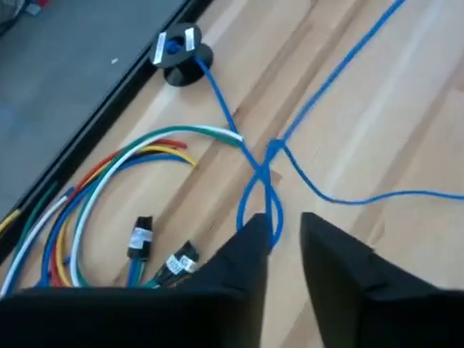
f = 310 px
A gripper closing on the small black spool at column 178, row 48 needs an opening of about six centimetres.
